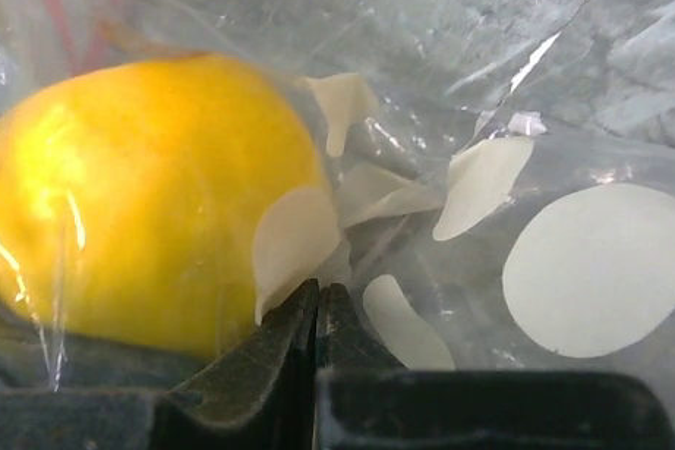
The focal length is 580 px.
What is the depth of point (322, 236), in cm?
13.1
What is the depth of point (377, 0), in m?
0.16
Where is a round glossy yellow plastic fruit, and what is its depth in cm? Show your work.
Location: (122, 189)
Edges: (116, 339), (170, 61)
Size in the image = sqrt((170 - 116)^2 + (339 - 61)^2) = 283 px
True size: about 5.5 cm
Depth = focal length * true size / size in the image = 580 * 5.5 / 283 = 11.3 cm
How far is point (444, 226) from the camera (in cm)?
15.4
